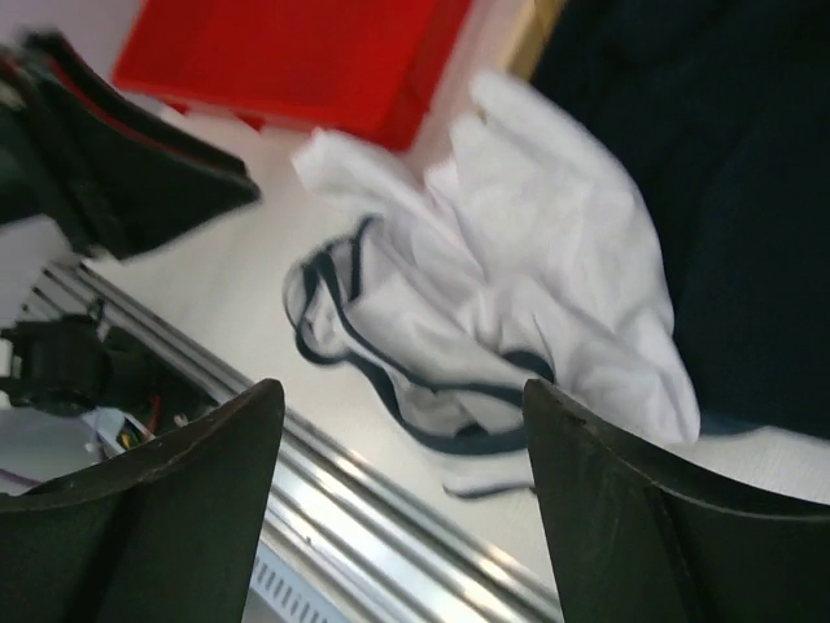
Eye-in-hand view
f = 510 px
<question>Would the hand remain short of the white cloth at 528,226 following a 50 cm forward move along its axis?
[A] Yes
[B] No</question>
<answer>[B]</answer>
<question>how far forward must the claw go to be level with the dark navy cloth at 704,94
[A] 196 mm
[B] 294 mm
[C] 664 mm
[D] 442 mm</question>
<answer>[A]</answer>
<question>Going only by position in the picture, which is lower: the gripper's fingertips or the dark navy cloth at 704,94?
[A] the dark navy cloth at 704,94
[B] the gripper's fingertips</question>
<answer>[B]</answer>
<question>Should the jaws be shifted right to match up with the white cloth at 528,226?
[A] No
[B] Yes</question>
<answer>[B]</answer>
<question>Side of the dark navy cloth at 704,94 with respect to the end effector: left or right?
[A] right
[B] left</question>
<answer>[A]</answer>
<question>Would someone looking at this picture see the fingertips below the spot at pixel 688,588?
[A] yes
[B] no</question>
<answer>[B]</answer>
